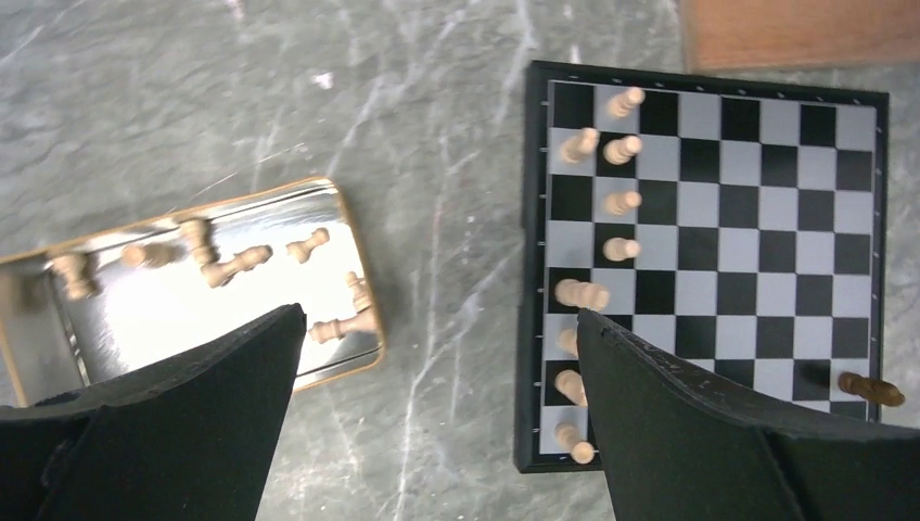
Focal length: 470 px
**To bring the board at (745, 290) to the small light-tan wooden pawn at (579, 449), is the motion to the right or to the left in the image?**
Left.

**Assuming the small light-tan wooden pawn stays put, should the board at (745, 290) be carried down or up in the picture to reach it?**
Down.

